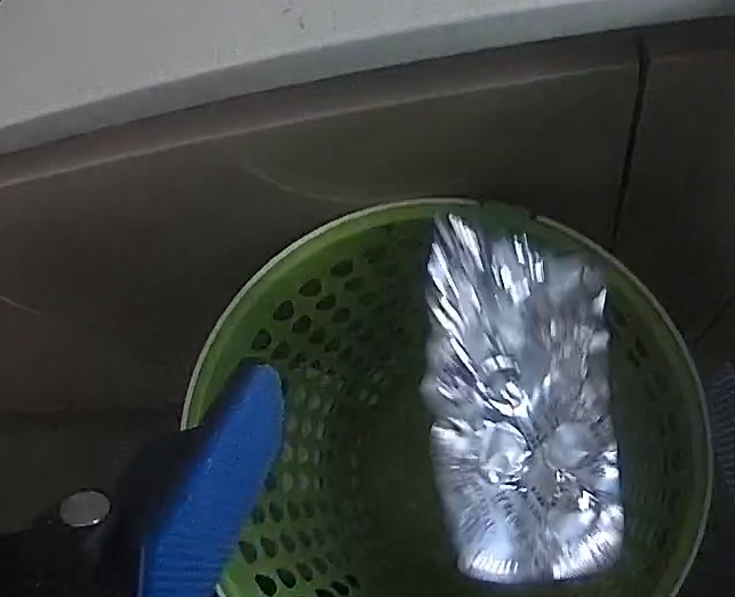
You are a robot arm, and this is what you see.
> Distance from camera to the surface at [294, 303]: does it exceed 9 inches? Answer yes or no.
yes
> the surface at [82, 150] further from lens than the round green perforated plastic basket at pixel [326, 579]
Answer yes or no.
no
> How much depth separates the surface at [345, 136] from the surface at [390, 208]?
2.6 inches
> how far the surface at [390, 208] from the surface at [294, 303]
3.2 inches
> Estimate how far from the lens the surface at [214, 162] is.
12.5 inches
